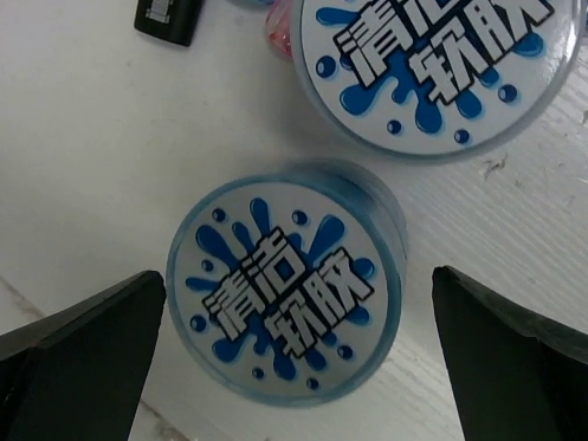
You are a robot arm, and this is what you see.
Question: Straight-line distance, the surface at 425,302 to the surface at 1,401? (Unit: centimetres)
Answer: ~14.5 centimetres

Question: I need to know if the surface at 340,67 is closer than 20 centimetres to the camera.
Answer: yes

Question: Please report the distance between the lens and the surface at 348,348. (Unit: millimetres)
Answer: ~119 millimetres

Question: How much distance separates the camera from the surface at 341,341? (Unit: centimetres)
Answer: ~11.9 centimetres

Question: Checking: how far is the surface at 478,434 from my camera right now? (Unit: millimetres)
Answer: ~108 millimetres

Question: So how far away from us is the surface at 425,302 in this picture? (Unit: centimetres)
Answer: ~18.2 centimetres

